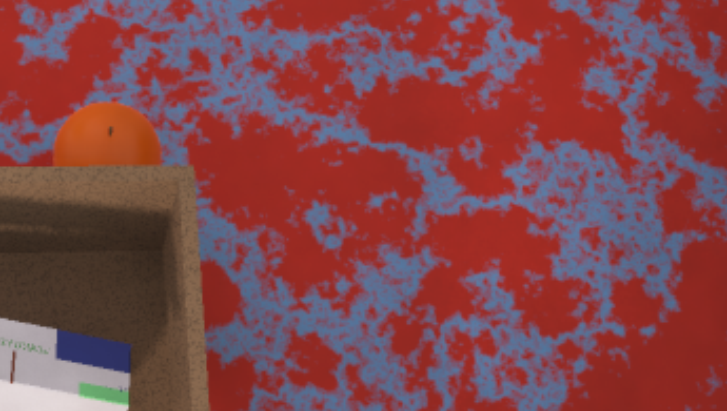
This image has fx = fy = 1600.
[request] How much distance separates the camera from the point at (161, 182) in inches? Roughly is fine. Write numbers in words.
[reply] Thirty-eight inches
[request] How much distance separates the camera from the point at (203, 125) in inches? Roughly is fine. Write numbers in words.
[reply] Forty-four inches
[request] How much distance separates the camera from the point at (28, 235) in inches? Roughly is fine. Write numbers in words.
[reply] Forty inches
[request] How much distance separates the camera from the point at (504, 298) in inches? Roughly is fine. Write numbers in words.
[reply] Forty-four inches
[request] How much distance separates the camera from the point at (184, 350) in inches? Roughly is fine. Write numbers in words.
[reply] Thirty-seven inches
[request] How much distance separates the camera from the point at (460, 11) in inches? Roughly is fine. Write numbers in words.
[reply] Forty-seven inches
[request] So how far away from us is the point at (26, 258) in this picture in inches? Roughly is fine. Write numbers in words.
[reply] Forty-one inches
